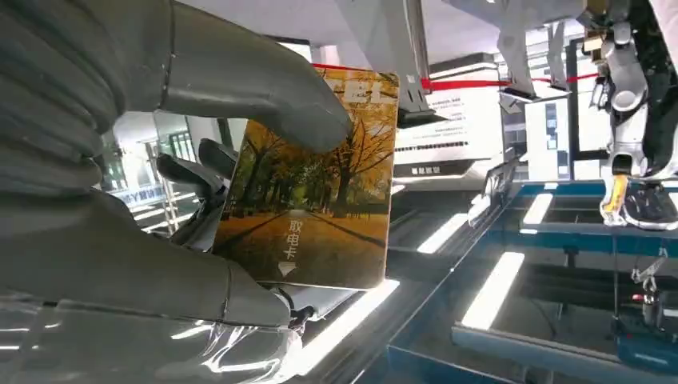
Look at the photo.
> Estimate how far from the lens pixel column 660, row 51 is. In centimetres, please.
That's 145.6 cm.
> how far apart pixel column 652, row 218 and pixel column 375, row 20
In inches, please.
Approximately 62.9 in.
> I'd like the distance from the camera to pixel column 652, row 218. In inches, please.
Depth: 64.1 in.
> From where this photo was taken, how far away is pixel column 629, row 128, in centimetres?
Pixel column 629, row 128 sits about 142.8 cm away.
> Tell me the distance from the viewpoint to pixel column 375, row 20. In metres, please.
It's 1.219 m away.
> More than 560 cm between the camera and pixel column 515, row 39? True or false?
false
